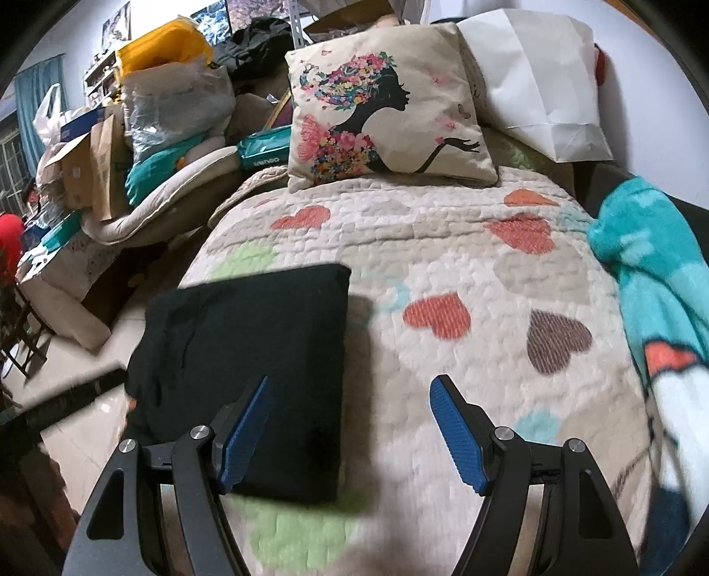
Of pixel [448, 348] and the cushion at [386, 111], which lies nearer to the camera? Answer 'missing' if you can't see it.

pixel [448, 348]

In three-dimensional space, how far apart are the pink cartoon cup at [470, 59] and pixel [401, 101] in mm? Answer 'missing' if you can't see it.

missing

